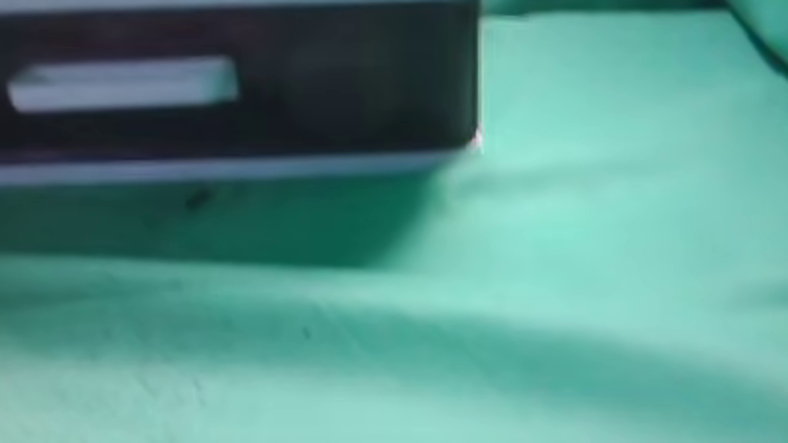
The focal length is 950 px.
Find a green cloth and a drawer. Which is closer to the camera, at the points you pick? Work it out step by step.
Green cloth: at (757, 399), depth ≈ 29.5 cm
Drawer: at (147, 86), depth ≈ 38.7 cm
Comparison: 29.5 < 38.7
Closer to the camera: green cloth
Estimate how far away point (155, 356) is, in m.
0.325
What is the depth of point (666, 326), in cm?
32.6
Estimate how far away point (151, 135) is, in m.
0.411
